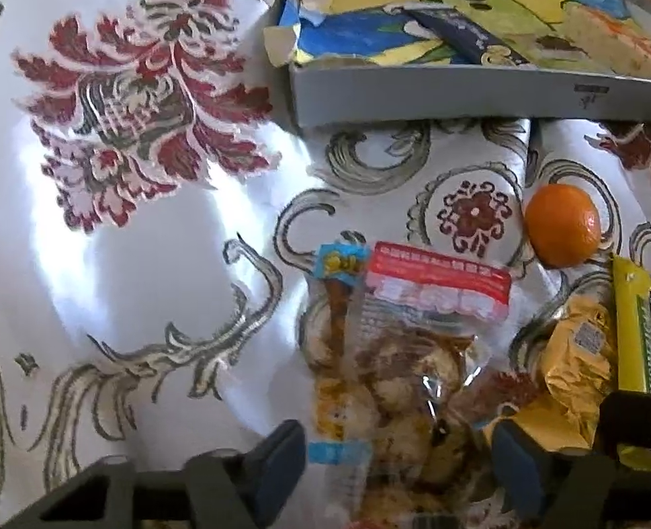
the spot at pixel 215,254 depth estimate (centimetres) = 21
the spot at pixel 203,212 depth estimate (centimetres) = 22
estimated 3D distance, the spot at pixel 12,161 to the spot at pixel 533,304 (centimetres) = 24
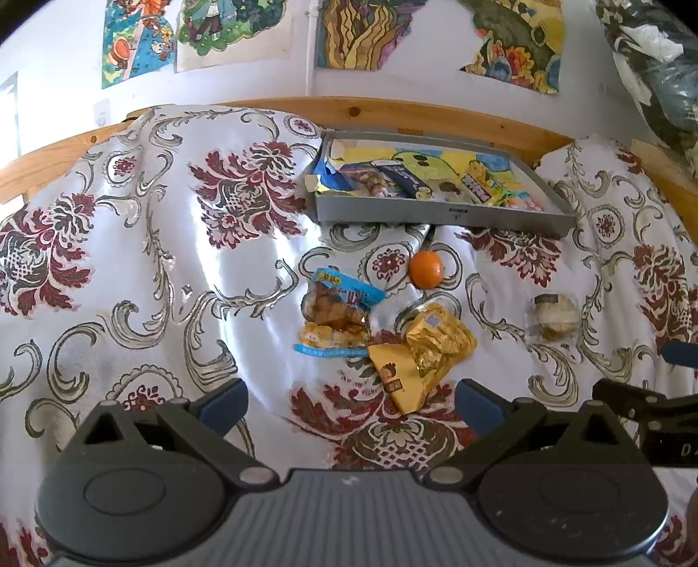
the spot at pixel 324,236 depth estimate (centimetres) = 38
the spot at pixel 363,219 depth estimate (centimetres) = 37
estimated 3D distance, the spot at pixel 324,236 to the spot at pixel 312,291 (centimetres) = 10
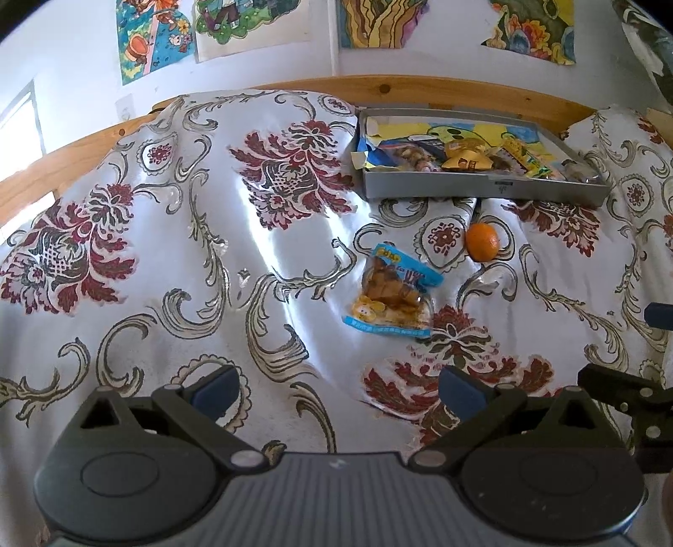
the spot at pixel 394,303 depth estimate (centimetres) = 27
the spot at pixel 226,216 depth estimate (centimetres) = 27
estimated 3D distance, the spot at pixel 495,322 to the spot at pixel 360,264 (centimetres) = 14
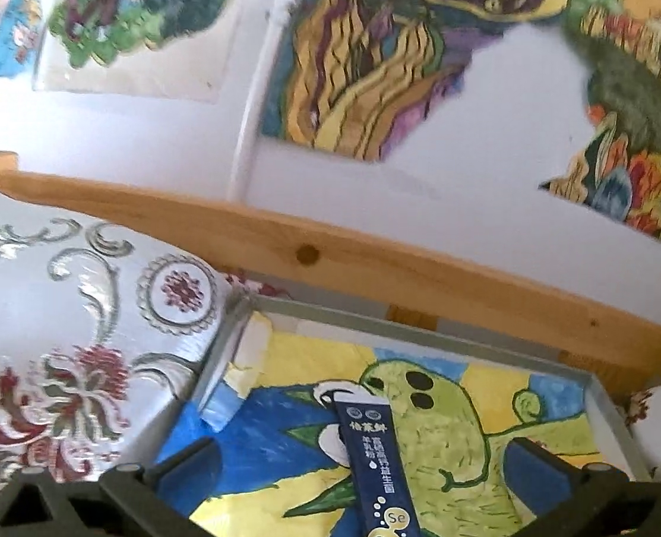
the spot at pixel 619,187 depth estimate (centimetres) = 40
the spot at pixel 509,141 depth estimate (centimetres) = 41
estimated 3D distance, the spot at pixel 404,262 to the spot at pixel 597,339 (centimetres) = 21
